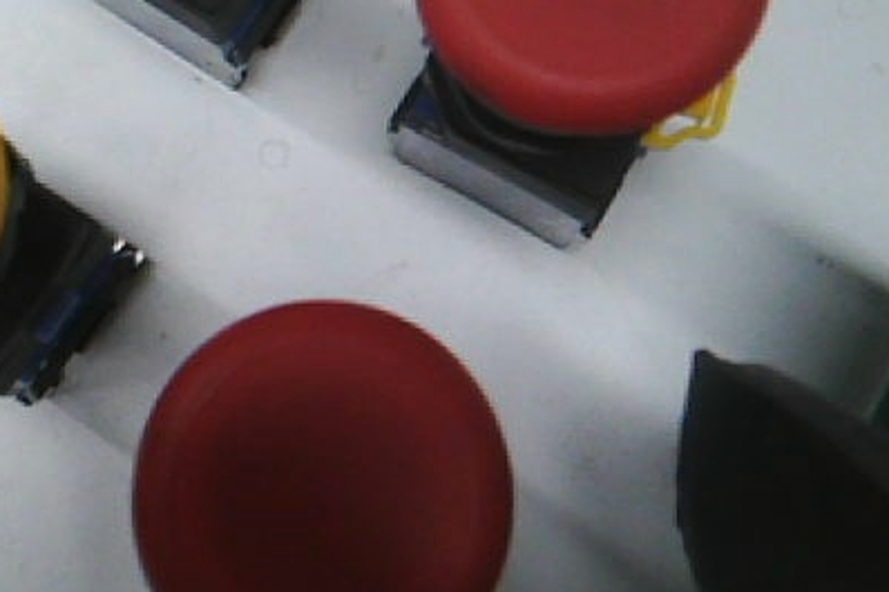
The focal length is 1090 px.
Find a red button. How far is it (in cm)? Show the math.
Pixel: (324, 476)
Edges: (135, 500), (510, 500)
Size in the image = 510 - 135 = 375 px
Physical size ≈ 3.8 cm
Distance from the camera = focal length · physical size / size in the image = 1090 · 3.8 / 375 = 11.0 cm
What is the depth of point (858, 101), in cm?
19.1
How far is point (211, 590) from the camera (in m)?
0.107
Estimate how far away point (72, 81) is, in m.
0.199
